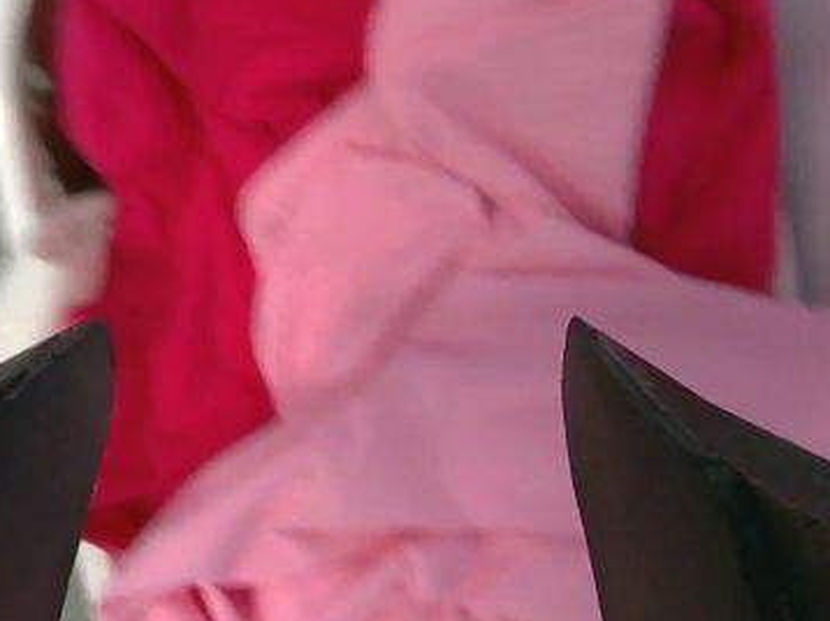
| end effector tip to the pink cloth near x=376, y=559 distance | 9.6 cm |
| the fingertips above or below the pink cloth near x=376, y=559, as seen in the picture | above |
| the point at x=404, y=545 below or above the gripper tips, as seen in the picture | below |
